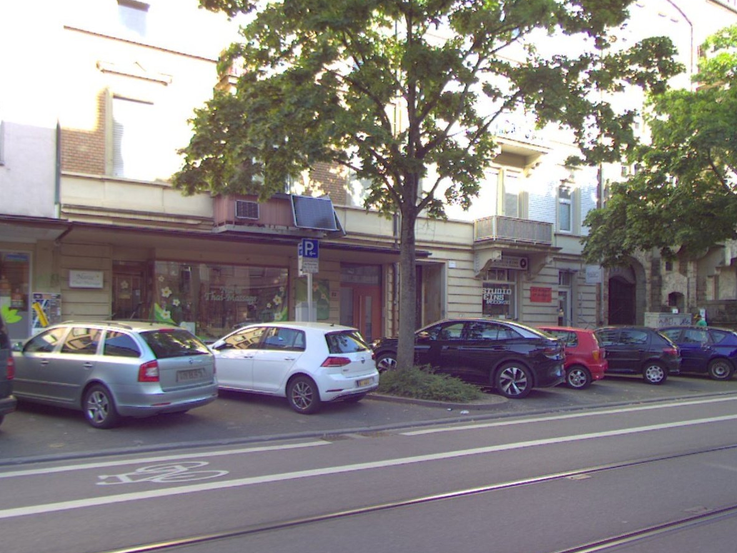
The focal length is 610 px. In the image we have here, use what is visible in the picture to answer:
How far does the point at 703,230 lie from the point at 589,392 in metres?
10.2

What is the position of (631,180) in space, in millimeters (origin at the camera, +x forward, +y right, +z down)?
(22321, 9155, -3206)

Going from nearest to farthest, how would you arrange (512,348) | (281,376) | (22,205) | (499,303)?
(281,376) < (512,348) < (22,205) < (499,303)

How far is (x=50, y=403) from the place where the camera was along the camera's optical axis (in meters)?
9.99

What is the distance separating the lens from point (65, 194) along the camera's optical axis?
15.3 m

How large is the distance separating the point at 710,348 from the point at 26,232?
18.5 m

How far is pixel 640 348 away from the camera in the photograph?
1648 cm

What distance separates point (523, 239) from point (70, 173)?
50.4 ft

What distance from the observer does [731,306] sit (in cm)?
2961

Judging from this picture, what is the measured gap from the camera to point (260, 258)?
60.3 feet

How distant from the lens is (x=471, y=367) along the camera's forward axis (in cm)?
1329

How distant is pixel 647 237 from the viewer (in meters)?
24.3

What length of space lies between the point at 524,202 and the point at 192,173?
16.7 m

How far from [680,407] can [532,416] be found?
3.11 meters

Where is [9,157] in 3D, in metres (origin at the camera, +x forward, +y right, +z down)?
(14.64, -8.74, -2.78)

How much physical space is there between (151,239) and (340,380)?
8.18 metres

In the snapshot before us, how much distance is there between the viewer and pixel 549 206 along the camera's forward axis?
25.6 metres

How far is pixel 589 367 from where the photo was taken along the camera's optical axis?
14.8m

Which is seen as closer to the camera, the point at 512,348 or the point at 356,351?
the point at 356,351

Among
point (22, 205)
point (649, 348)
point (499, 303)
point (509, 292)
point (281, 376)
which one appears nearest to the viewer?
point (281, 376)

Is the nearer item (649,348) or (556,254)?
(649,348)

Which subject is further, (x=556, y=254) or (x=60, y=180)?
(x=556, y=254)

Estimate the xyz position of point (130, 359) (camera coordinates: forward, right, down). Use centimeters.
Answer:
(837, -333, 111)
